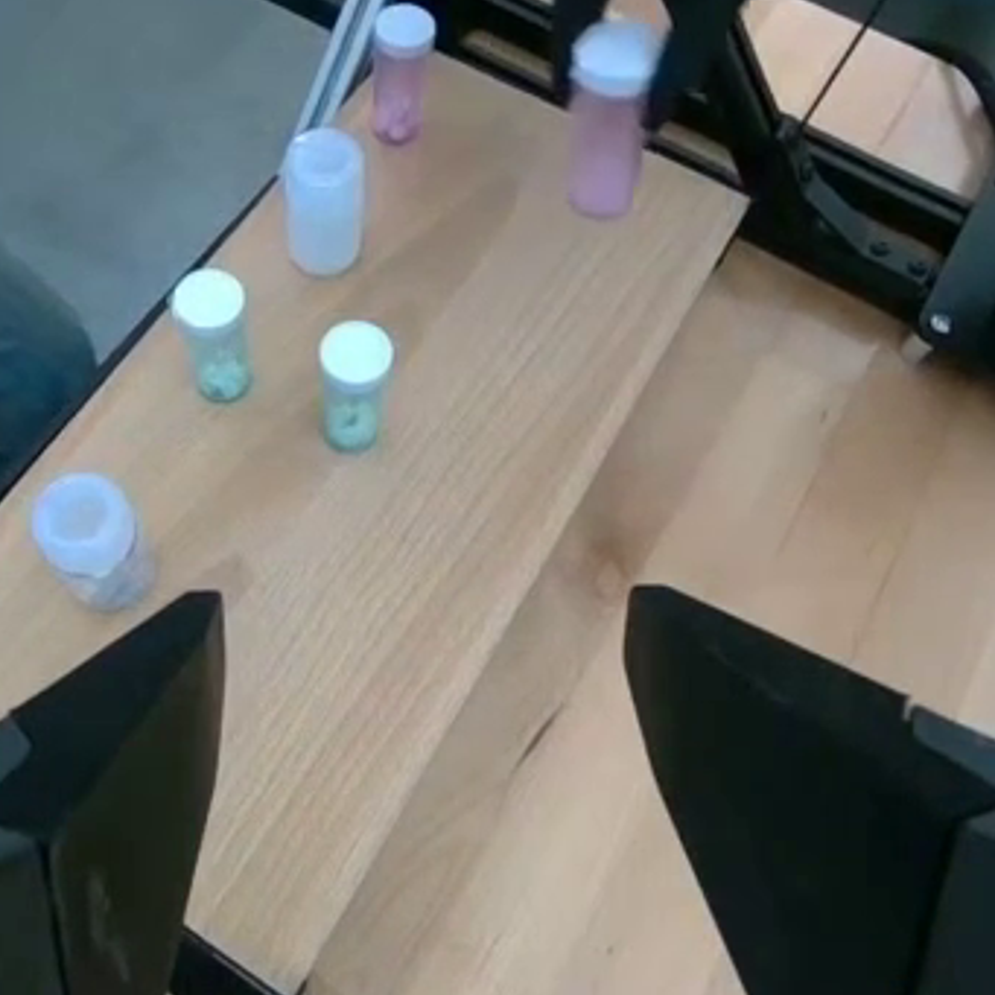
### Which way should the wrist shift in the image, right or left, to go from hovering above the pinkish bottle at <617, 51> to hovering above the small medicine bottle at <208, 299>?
Left

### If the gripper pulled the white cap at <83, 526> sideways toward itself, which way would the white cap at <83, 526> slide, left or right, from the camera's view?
Right

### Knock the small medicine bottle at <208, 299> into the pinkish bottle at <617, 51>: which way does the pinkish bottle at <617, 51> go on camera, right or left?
Right

